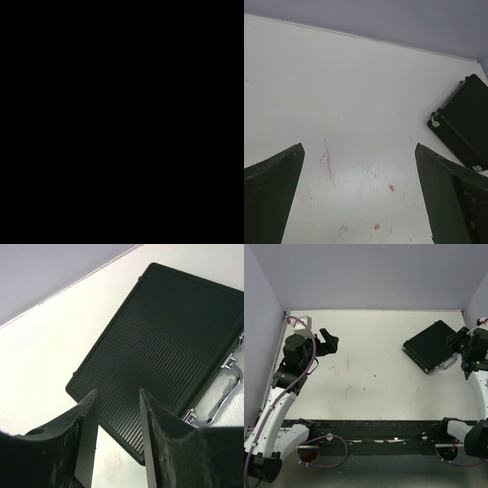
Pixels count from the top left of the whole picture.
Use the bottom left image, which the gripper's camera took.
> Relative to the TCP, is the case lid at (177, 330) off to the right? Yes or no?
yes
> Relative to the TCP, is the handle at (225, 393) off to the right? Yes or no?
yes
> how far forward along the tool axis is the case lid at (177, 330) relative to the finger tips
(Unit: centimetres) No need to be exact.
17 cm
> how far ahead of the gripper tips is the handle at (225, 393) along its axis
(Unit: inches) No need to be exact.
3 in
